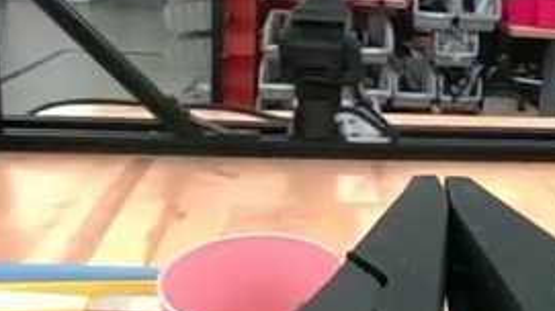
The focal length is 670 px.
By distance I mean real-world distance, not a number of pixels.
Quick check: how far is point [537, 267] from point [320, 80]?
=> About 26.1 inches, straight-line.
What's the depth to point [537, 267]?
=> Maybe 2.7 inches.
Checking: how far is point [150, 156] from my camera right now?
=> That's 28.5 inches.
